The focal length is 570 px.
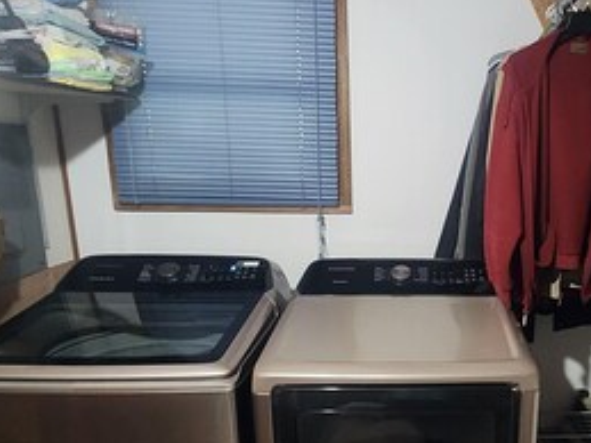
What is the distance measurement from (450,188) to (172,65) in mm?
1035

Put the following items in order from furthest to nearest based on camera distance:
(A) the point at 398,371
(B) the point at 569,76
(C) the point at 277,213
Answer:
1. (C) the point at 277,213
2. (B) the point at 569,76
3. (A) the point at 398,371

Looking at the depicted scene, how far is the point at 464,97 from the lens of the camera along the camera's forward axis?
2.02 m

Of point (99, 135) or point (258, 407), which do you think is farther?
point (99, 135)

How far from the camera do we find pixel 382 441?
1269 mm

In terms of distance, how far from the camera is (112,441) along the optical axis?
1373mm

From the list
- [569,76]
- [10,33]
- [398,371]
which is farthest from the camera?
[10,33]

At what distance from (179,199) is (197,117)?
0.30 metres

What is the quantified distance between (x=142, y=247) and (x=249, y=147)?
548 mm

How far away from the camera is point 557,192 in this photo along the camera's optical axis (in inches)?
59.9

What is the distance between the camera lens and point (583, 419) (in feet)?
5.97

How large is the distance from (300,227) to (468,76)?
32.1 inches

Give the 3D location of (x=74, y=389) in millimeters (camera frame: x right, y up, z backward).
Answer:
(-448, -376, -1372)

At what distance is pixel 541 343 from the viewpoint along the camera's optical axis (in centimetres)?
200

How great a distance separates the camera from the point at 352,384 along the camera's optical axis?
1222 millimetres

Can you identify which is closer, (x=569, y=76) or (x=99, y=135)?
(x=569, y=76)

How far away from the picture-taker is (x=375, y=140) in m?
2.11

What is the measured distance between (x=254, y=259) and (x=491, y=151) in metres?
0.87

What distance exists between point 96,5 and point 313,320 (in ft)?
4.34

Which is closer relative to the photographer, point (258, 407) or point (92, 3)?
point (258, 407)

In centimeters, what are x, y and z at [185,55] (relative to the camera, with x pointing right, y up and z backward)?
(-32, 53, -223)

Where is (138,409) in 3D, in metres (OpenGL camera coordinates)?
(-0.32, -0.42, -1.35)

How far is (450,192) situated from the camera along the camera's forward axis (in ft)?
6.80
